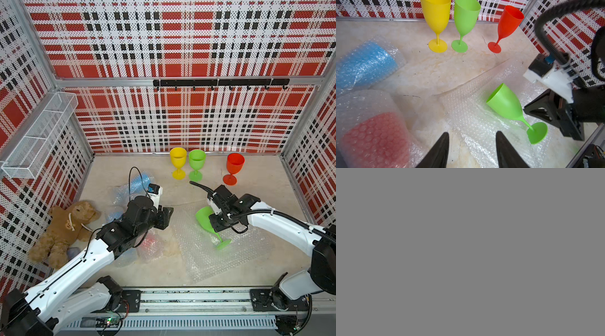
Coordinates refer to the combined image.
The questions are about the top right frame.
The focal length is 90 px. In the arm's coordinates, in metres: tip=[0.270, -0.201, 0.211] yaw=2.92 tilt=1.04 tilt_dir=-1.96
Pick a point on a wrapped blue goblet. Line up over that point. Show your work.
Wrapped blue goblet: pixel (365, 64)
Spot straight below the gripper: (452, 141)
Error right in the picture ≈ -0.223 m
Error up in the picture ≈ 0.143 m
Picture right, in the arm's axes = (cos(yaw), sin(yaw)) = (cos(2.92), sin(2.92)) = (-0.976, 0.220)
Picture up, in the arm's axes = (-sin(yaw), cos(yaw)) = (-0.220, -0.976)
Move = error right * picture right + error up * picture up = -0.223 * (-0.976, 0.220) + 0.143 * (-0.220, -0.976) = (0.186, -0.189) m
New position = tip + move = (0.270, -0.201) + (0.186, -0.189) = (0.456, -0.390) m
Distance to move = sqrt(0.186^2 + (-0.189)^2) = 0.265 m
Already lined up (within 0.02 m)? 0.265 >= 0.02, so no
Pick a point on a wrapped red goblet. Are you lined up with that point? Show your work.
Wrapped red goblet: pixel (375, 138)
Spot straight below the gripper: (452, 141)
Error right in the picture ≈ -0.137 m
Error up in the picture ≈ 0.003 m
Picture right, in the arm's axes = (cos(yaw), sin(yaw)) = (cos(2.92), sin(2.92)) = (-0.976, 0.220)
Picture up, in the arm's axes = (-sin(yaw), cos(yaw)) = (-0.220, -0.976)
Move = error right * picture right + error up * picture up = -0.137 * (-0.976, 0.220) + 0.003 * (-0.220, -0.976) = (0.133, -0.033) m
New position = tip + move = (0.270, -0.201) + (0.133, -0.033) = (0.403, -0.234) m
Distance to move = sqrt(0.133^2 + (-0.033)^2) = 0.137 m
Lined up (within 0.02 m)? 0.137 >= 0.02, so no
